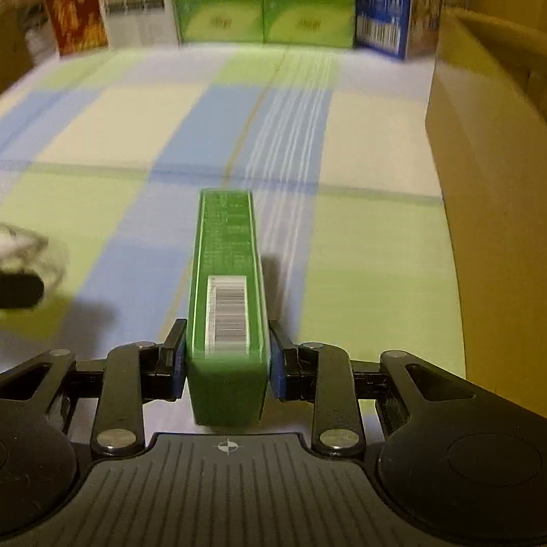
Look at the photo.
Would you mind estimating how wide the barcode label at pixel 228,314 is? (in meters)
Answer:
0.013 meters
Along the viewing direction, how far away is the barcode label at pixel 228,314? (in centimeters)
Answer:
12.3 centimeters
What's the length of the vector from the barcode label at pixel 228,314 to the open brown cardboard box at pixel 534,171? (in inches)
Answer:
5.4 inches
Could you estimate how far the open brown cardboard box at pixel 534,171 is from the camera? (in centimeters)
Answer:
11.7 centimeters
